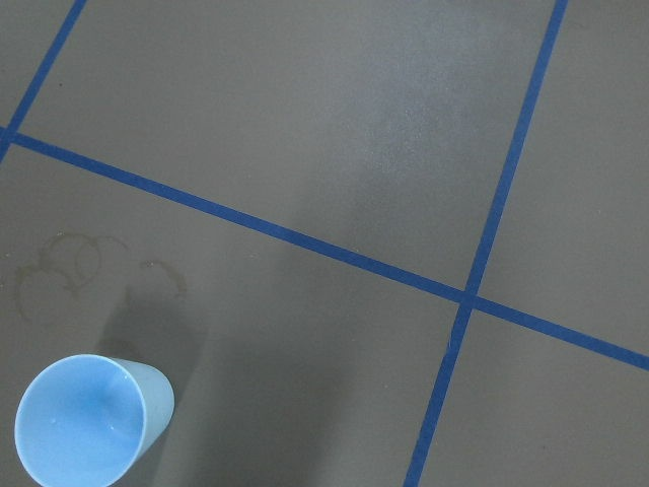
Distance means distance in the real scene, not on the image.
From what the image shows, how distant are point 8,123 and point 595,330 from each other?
500mm

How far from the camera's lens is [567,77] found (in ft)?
1.283

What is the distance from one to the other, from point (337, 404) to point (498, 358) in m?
0.126

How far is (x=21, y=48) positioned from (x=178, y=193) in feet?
0.638

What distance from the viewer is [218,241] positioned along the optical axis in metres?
0.369

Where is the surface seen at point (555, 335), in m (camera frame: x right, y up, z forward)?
(0.175, -0.071, 0.354)

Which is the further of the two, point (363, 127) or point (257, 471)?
point (363, 127)

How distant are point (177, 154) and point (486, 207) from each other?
252mm

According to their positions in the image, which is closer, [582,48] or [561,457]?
[561,457]

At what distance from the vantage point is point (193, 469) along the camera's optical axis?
1.114ft

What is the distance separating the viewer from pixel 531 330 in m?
0.355

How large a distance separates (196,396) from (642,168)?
0.394 metres

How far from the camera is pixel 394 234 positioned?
0.369 meters

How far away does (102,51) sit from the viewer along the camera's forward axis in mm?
400

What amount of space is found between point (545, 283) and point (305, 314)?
0.611 ft

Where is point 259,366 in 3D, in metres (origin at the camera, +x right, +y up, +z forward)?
(-0.049, -0.094, 0.352)

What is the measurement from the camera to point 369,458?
0.339 metres

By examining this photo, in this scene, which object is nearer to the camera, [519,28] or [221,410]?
[221,410]

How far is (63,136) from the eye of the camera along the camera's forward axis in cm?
38.6

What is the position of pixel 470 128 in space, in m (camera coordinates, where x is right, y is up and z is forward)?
(0.119, 0.093, 0.384)

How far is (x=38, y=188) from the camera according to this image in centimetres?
37.9
